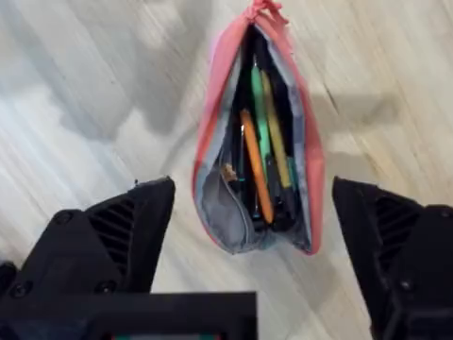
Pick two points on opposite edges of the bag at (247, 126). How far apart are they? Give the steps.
True size: about 9.5 cm
Endpoints: (201, 126), (317, 127)
Apparent size = sqrt((317 - 201)^2 + (127 - 126)^2) = 116 px
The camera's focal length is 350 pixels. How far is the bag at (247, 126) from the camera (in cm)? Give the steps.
Distance = focal length * true size / apparent size = 350 * 9.5 / 116 = 28.7 cm
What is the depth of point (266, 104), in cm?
32.8
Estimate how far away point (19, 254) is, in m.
0.40
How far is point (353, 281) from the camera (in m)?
0.40
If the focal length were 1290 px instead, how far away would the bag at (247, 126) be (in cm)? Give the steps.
Distance = focal length * true size / apparent size = 1290 * 9.5 / 116 = 105.6 cm
